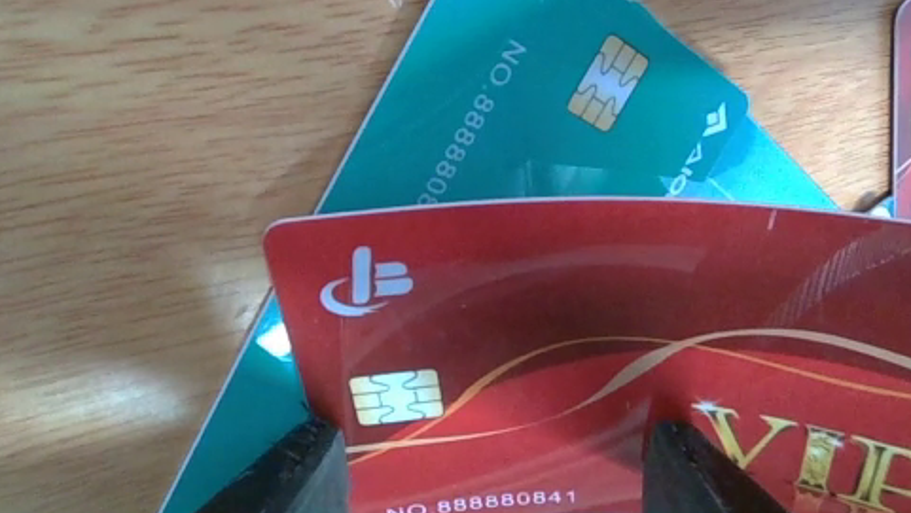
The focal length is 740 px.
The hand-frame displacement from the fingertips to the teal card located at x=536, y=82 is 5 millimeters to the right, 45 millimeters up and 18 millimeters forward.
